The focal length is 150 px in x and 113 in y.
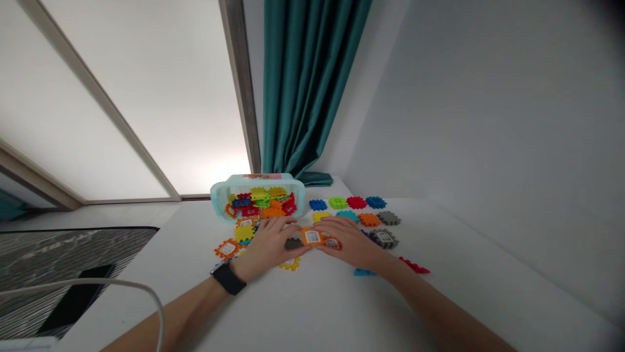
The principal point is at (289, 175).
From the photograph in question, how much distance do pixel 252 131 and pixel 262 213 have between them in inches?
28.60

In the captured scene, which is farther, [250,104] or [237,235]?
[250,104]

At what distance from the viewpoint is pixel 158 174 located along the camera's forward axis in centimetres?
122.0

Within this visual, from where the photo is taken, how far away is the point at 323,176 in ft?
3.602

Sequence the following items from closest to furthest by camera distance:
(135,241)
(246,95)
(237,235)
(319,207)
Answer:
(237,235) → (319,207) → (135,241) → (246,95)

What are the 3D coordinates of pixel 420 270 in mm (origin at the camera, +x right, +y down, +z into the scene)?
(288, 275, 334)

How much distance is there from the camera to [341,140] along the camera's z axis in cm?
106.0

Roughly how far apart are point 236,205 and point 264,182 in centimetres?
14.8

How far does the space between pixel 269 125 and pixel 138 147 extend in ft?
3.128

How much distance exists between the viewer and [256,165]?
1114 millimetres

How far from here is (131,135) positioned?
95.6cm

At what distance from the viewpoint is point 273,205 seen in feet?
1.617

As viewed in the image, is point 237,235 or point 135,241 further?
point 135,241

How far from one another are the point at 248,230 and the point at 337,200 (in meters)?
0.309

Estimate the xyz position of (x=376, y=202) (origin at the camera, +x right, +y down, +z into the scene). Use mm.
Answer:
(306, 127, 533)

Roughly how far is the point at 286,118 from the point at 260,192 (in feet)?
1.730

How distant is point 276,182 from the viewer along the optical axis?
1.371 ft

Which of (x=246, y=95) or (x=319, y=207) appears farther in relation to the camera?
(x=246, y=95)

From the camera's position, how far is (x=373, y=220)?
0.459 m

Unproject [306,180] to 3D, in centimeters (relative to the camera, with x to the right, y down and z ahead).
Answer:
(13.0, 4.5, 111.9)

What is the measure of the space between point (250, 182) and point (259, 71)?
0.757m

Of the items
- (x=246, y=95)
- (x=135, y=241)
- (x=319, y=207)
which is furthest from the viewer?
(x=246, y=95)

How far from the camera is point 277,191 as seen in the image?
0.526m
